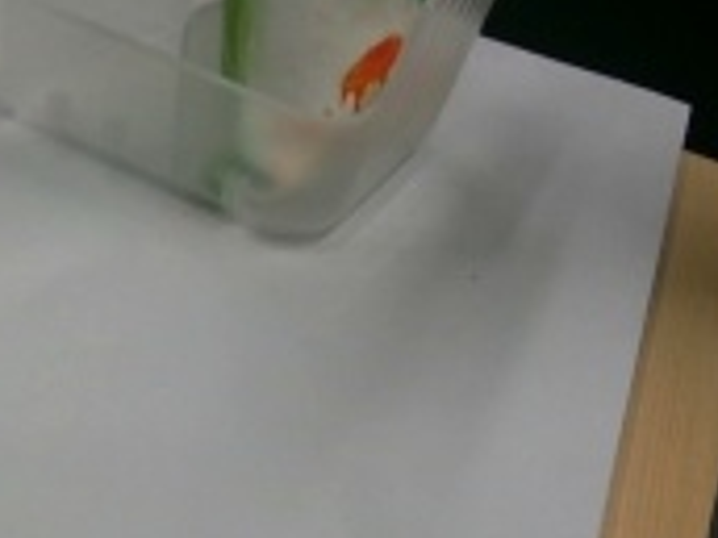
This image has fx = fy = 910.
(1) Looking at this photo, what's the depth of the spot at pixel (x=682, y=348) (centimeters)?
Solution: 35.6
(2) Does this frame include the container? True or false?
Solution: True.
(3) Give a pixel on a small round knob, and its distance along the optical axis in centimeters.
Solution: No small round knob visible.
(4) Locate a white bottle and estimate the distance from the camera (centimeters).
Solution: Not visible.
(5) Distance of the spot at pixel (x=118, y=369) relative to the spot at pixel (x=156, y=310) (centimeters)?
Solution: 3.0
